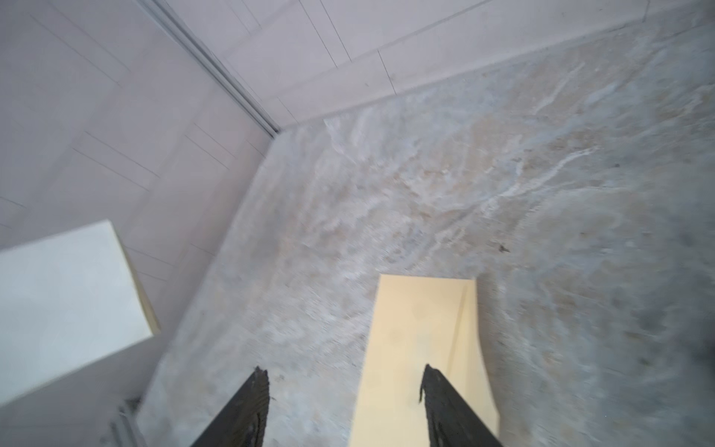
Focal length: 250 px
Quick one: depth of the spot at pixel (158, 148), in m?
0.568

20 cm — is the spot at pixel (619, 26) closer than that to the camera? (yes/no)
No.

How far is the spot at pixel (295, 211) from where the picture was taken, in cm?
50.7

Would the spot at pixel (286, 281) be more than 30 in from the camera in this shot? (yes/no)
No.

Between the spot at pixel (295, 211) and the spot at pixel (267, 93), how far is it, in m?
0.351

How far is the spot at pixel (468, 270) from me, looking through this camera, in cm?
27.7

